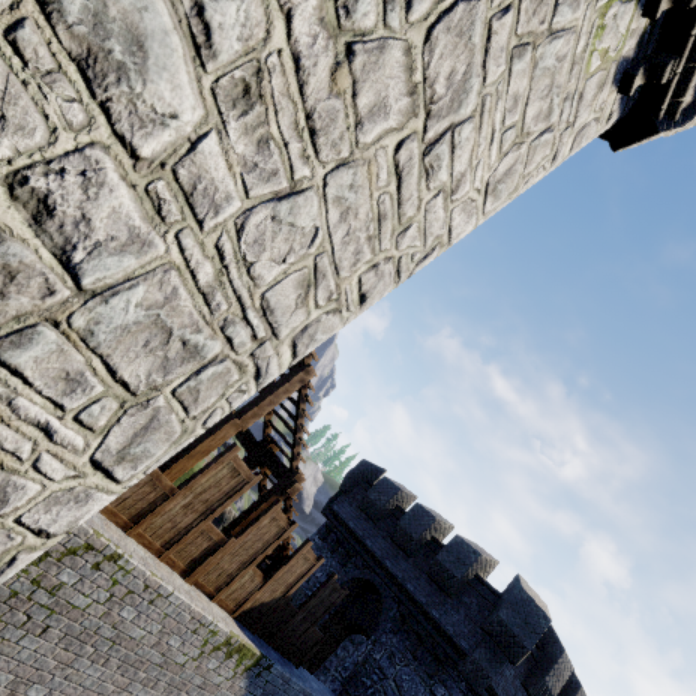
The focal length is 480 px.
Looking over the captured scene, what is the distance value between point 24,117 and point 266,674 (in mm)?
12921

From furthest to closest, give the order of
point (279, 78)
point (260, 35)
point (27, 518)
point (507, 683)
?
point (507, 683), point (27, 518), point (279, 78), point (260, 35)

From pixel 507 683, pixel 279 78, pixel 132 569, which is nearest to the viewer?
pixel 279 78

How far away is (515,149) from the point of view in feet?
18.0

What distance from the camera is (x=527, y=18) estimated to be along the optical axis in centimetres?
422

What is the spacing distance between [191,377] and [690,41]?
776cm

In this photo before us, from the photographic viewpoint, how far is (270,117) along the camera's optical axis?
3.22 meters

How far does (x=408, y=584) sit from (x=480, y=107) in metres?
18.3

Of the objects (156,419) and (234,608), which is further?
(234,608)

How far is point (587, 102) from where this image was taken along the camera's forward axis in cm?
597

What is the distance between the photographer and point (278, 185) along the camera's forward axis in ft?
11.9

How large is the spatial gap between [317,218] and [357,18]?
1.53 metres

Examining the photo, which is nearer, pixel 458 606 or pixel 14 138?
pixel 14 138

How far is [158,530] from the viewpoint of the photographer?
9106 millimetres

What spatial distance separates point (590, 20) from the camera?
16.0ft

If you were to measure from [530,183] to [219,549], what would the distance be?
8.88 meters

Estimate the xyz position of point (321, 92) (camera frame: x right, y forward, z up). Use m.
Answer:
(-0.18, 3.34, 1.86)

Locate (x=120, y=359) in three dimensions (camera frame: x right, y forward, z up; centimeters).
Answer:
(-166, 372, -6)

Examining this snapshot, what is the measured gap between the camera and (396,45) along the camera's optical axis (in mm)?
3492

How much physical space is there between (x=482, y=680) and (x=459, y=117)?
1708 cm

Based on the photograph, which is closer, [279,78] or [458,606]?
[279,78]

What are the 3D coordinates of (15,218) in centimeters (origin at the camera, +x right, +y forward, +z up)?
(-177, 267, 71)

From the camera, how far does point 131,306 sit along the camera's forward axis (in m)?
3.48
